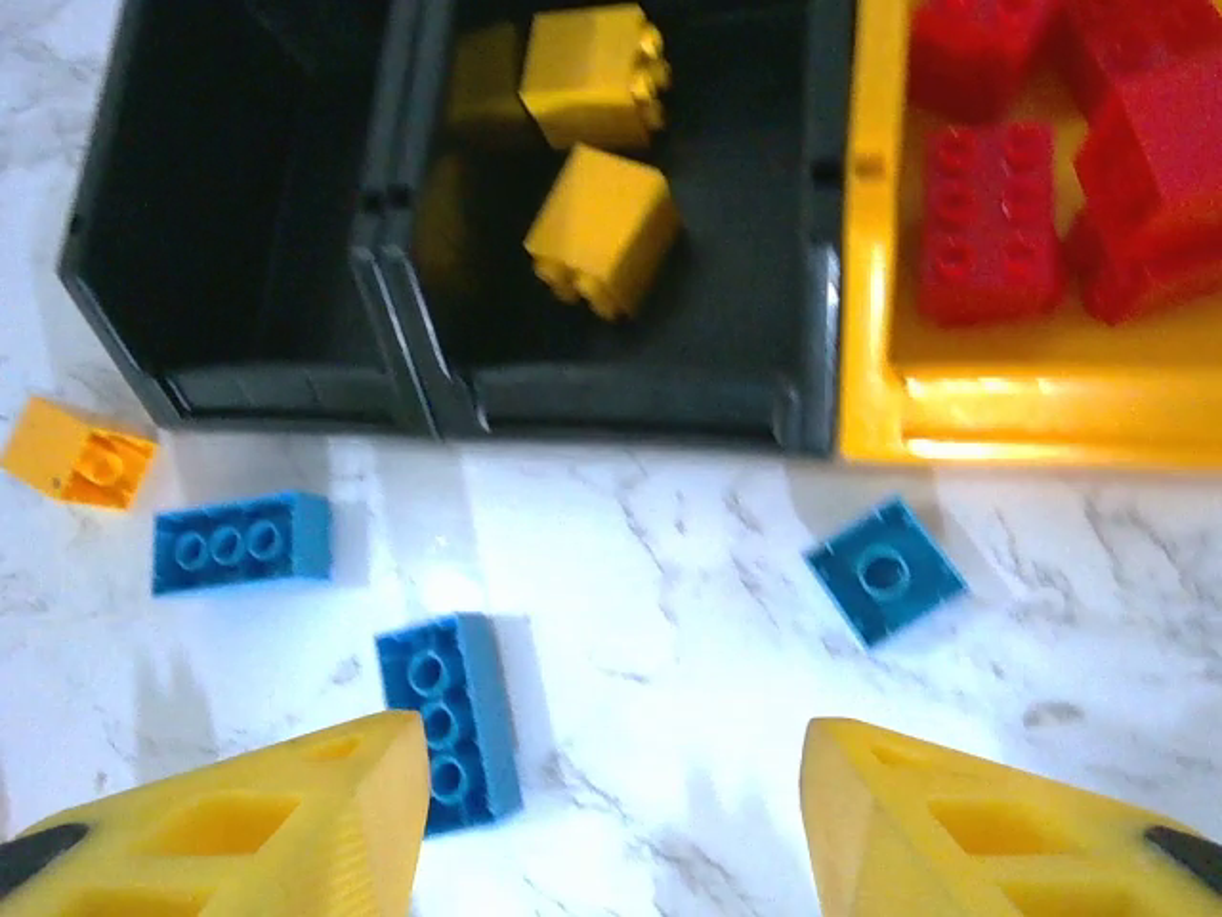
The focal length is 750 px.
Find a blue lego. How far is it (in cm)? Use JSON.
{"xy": [440, 663], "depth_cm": 23.6}
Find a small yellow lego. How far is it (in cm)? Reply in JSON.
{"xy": [73, 459], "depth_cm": 28.6}
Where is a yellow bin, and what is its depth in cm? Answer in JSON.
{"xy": [1072, 390], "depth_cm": 17.8}
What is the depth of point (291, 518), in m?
0.27
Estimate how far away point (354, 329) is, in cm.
29.5
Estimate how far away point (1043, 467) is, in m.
0.22
